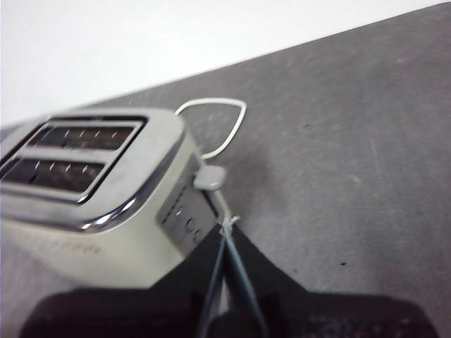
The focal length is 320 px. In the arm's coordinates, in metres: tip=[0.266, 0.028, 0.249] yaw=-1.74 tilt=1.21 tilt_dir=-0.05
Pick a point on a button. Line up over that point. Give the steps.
Button: pixel (189, 226)
Going straight down, the gripper lands: below the picture
Gap right in the picture: about -0.080 m
Gap up in the picture: about 0.109 m
Picture right, in the arm's axes = (cos(yaw), sin(yaw)) = (cos(-1.74), sin(-1.74)) = (-0.168, -0.986)
Picture up, in the arm's axes = (-sin(yaw), cos(yaw)) = (0.986, -0.168)
Move = gap right * picture right + gap up * picture up = -0.080 * (-0.168, -0.986) + 0.109 * (0.986, -0.168) = (0.121, 0.061) m
New position = tip + move = (0.266, 0.028) + (0.121, 0.061) = (0.387, 0.089) m
Distance to move = sqrt(0.121^2 + 0.061^2) = 0.136 m
Lined up before the move (within 0.02 m)? 0.136 >= 0.02, so no
